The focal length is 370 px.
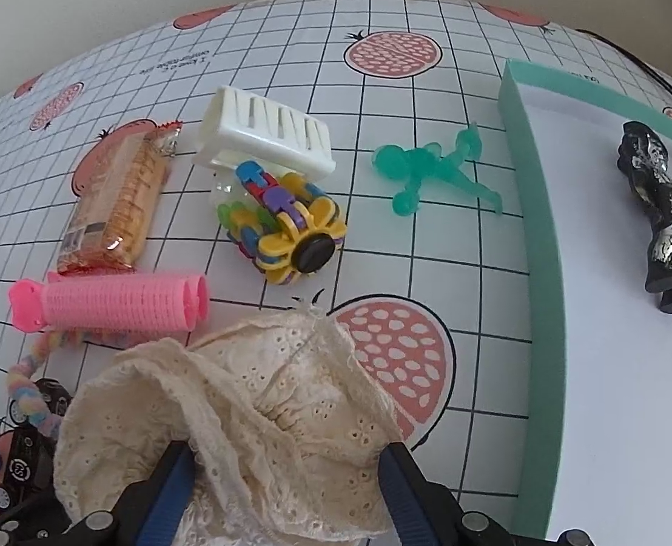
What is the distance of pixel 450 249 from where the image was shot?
15.1cm

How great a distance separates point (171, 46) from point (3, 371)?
0.297 meters

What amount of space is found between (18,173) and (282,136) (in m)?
0.280

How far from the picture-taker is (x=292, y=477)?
9.0cm

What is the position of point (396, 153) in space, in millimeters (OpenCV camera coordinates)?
(28, -54, 161)

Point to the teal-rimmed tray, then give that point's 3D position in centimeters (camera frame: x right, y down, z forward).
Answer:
(535,286), at (7.9, 0.2, 13.4)

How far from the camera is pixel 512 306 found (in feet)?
0.451

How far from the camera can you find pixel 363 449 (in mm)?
107

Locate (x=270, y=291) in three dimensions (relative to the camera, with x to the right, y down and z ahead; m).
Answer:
(-0.027, 0.007, 0.151)

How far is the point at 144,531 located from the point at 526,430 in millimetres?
127

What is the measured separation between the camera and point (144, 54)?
0.912ft

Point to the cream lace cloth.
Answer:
[253,407]

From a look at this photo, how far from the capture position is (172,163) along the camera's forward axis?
0.193m

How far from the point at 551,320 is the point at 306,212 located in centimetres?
9.1

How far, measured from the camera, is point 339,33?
23.8 cm

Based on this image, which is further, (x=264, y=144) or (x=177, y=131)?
(x=177, y=131)

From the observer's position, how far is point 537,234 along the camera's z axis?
0.443 feet

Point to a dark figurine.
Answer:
[659, 219]

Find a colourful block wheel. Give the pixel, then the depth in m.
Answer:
(289, 225), 0.120 m

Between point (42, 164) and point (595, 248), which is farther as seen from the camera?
point (42, 164)

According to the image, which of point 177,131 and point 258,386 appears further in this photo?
point 177,131
